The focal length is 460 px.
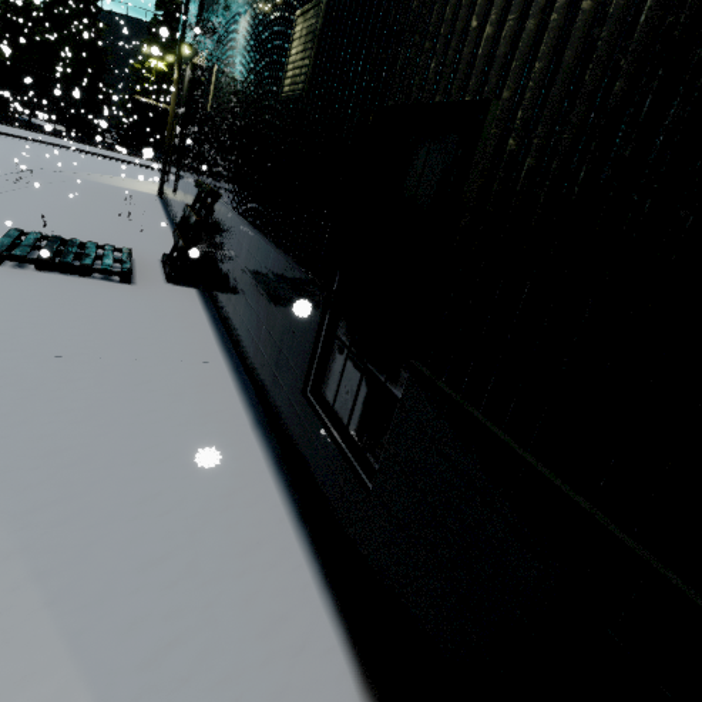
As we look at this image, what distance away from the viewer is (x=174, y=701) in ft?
7.93

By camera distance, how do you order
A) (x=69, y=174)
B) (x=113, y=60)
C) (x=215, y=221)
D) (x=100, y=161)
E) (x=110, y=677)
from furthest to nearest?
(x=113, y=60) > (x=100, y=161) > (x=69, y=174) > (x=215, y=221) > (x=110, y=677)

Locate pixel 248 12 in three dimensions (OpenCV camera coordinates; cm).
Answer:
(-179, -602, 810)

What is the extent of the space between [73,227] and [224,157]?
188 inches

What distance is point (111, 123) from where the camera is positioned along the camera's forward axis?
180 ft

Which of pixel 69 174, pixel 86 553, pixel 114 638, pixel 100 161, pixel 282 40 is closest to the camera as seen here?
pixel 114 638

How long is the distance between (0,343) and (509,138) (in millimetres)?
5641

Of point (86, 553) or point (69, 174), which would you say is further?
point (69, 174)

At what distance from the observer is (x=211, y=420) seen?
4881 millimetres

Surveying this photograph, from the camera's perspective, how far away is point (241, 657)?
269cm

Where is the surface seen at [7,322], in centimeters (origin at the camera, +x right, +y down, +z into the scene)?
(-406, -35, 585)

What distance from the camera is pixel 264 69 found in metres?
6.74

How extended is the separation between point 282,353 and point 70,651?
2921mm

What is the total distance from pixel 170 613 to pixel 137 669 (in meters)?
0.34

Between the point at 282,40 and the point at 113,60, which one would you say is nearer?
the point at 282,40

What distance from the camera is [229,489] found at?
399 centimetres

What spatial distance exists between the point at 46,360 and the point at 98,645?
357 centimetres

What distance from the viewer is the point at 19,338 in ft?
18.3

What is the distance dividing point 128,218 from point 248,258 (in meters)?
9.43

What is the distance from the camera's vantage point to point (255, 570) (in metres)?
3.25

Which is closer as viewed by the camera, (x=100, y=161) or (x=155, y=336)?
(x=155, y=336)

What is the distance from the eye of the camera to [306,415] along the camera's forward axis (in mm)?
4208

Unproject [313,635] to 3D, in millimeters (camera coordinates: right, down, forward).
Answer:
(-214, 1751, 2900)
